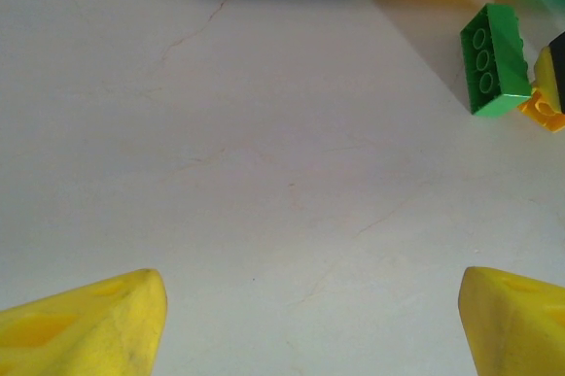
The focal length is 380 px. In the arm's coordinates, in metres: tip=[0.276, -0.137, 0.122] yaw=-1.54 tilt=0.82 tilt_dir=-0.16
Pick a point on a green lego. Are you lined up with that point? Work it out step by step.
Green lego: at (496, 66)
Going straight down, the gripper lands at: (270, 288)
Error right in the picture ~ 0.128 m
Error up in the picture ~ 0.121 m
Picture right, in the arm's axes = (cos(yaw), sin(yaw)) = (cos(-1.54), sin(-1.54)) = (0.031, -1.000)
Picture up, in the arm's axes = (-sin(yaw), cos(yaw)) = (1.000, 0.031)
Move = error right * picture right + error up * picture up = 0.128 * (0.031, -1.000) + 0.121 * (1.000, 0.031) = (0.125, -0.124) m
Target = tip + move = (0.276, -0.137) + (0.125, -0.124) = (0.401, -0.261) m
Distance to move = sqrt(0.125**2 + (-0.124)**2) = 0.176 m
Lined up (within 0.02 m)? 0.176 >= 0.02, so no
